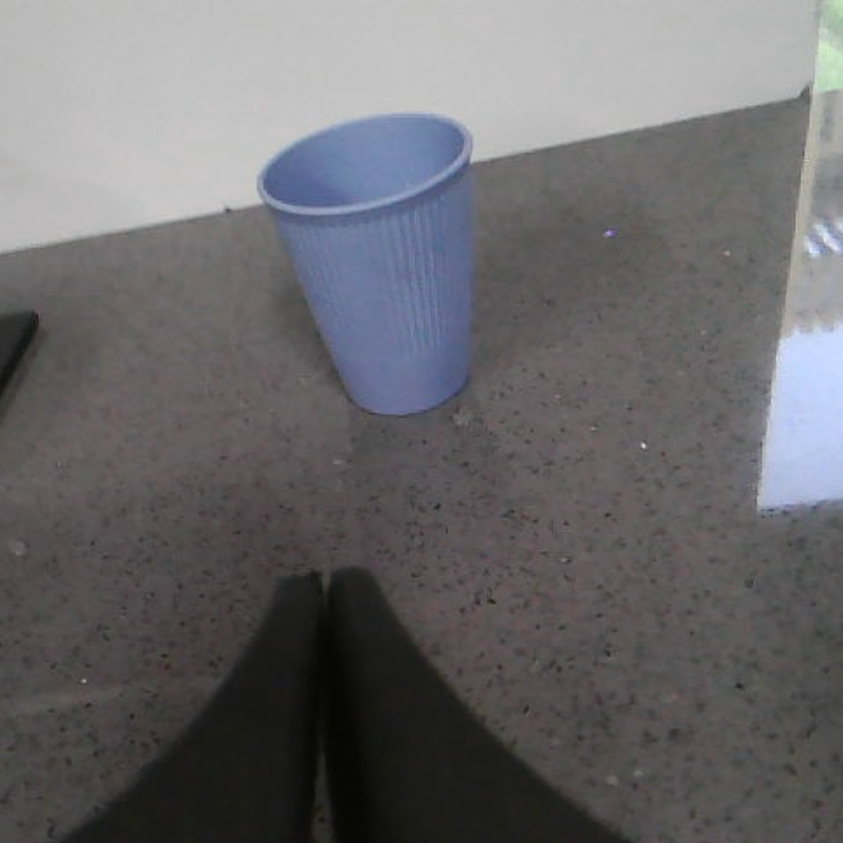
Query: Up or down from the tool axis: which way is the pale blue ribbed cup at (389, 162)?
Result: In the gripper's frame, pointing straight at the pale blue ribbed cup at (389, 162) requires the gripper to move up.
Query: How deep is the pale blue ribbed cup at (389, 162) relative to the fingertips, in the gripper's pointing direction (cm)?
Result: About 26.0cm along the axis.
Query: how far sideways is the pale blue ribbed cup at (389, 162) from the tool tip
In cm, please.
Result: 2.6cm right to line up with the pale blue ribbed cup at (389, 162).
